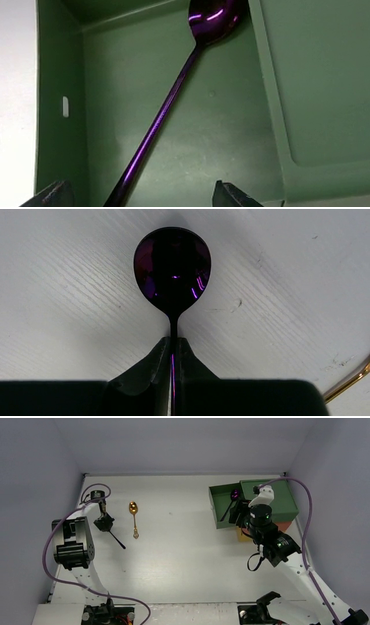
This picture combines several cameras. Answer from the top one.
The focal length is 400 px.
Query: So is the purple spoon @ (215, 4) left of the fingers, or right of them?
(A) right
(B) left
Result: A
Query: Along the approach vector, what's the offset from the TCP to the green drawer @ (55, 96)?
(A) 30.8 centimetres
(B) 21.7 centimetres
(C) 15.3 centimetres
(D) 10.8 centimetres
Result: D
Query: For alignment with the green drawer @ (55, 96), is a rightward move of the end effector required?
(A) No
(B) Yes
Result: A
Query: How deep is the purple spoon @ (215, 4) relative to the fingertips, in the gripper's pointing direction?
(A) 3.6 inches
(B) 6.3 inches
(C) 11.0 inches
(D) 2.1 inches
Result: B
